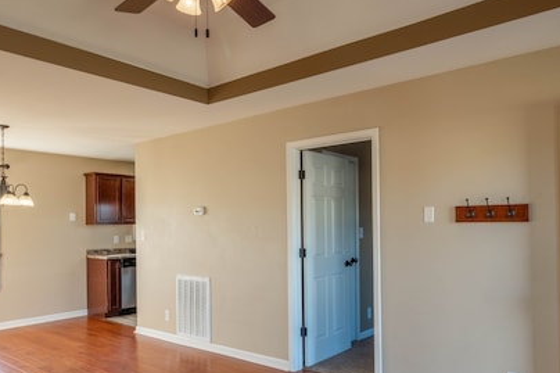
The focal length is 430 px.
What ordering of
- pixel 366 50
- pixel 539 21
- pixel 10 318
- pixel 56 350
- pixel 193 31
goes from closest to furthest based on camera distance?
pixel 539 21 → pixel 366 50 → pixel 193 31 → pixel 56 350 → pixel 10 318

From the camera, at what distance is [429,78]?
3246mm

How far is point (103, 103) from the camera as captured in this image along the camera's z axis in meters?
3.80

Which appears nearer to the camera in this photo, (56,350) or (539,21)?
(539,21)

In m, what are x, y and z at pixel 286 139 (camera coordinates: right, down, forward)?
(0.06, -0.43, 4.07)

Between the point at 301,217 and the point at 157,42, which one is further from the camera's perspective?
the point at 301,217

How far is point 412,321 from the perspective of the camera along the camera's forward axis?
318 cm

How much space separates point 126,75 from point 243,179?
1.55m

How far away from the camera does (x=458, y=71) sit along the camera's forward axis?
3.12m

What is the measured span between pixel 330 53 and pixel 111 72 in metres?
1.58

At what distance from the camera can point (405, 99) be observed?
132 inches

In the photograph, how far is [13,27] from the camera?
2679 millimetres

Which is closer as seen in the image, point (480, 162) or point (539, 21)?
point (539, 21)

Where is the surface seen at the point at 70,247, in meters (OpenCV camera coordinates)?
(-3.24, 0.95, 6.56)

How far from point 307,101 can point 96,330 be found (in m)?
4.14

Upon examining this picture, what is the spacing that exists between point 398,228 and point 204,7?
7.01 ft

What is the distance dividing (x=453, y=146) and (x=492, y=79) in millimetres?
487

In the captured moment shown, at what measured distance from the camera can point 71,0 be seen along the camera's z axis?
2.86m

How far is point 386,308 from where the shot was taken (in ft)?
10.9

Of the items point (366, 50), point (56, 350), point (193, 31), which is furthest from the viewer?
point (56, 350)

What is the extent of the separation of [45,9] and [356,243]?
11.8 feet

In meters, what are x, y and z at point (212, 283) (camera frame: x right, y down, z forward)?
(-0.73, 1.07, 4.62)

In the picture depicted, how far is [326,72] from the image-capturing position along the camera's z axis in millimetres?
3140
